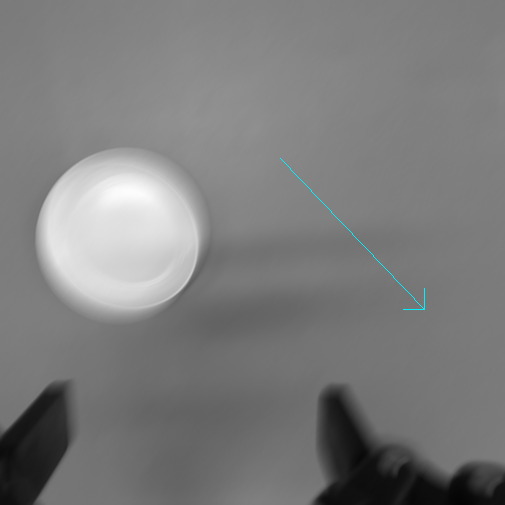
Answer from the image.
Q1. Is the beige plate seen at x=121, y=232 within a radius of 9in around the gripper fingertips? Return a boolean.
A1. false

